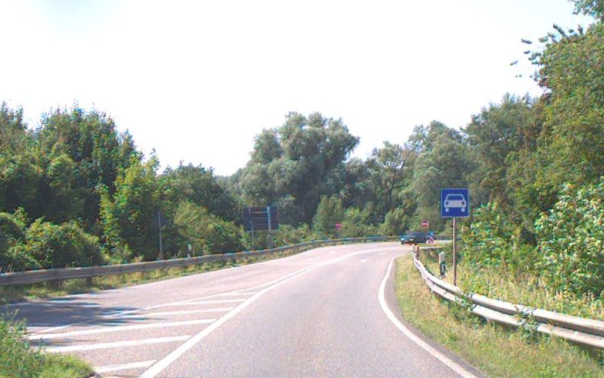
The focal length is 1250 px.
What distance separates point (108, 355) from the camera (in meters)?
15.7

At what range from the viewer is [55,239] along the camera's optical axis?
52.5m

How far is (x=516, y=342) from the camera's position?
17.4 metres

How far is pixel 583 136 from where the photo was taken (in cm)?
3956

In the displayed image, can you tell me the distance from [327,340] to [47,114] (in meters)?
45.4

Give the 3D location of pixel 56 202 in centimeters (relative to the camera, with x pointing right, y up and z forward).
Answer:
(-1202, -62, 6101)

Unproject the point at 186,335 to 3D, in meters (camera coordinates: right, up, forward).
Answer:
(-1.78, -2.14, 19.15)

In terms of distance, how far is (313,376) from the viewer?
1356 cm

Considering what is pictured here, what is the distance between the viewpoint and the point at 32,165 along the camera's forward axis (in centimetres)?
6969

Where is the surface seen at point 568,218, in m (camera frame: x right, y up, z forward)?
(6.34, -0.68, 29.77)

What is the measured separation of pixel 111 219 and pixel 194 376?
5412 centimetres

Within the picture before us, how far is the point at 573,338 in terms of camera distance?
51.4ft

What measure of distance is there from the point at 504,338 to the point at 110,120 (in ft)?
198

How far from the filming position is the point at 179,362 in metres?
14.8

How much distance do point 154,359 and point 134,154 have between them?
197 feet

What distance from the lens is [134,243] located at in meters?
67.5
